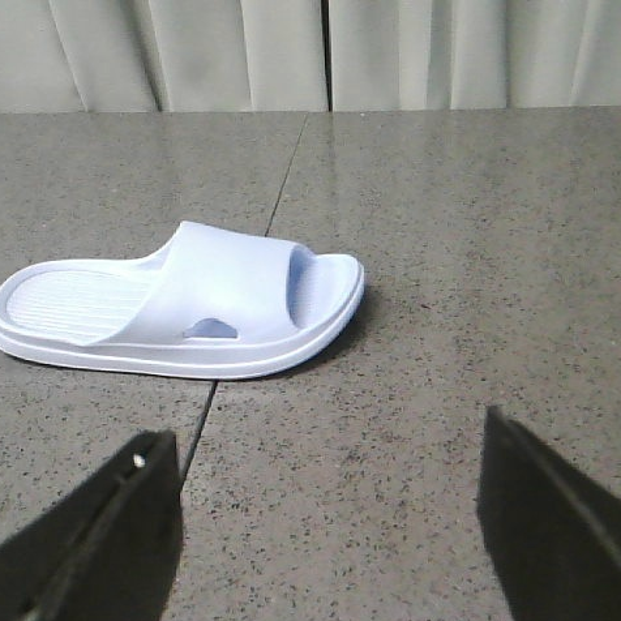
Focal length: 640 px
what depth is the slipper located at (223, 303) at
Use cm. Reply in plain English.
The slipper located at (223, 303) appears at a camera distance of 37.4cm.

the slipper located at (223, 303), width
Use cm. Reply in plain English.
The width of the slipper located at (223, 303) is 9.6cm.

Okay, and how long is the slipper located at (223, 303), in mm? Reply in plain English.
The estimate for the length of the slipper located at (223, 303) is 227mm.

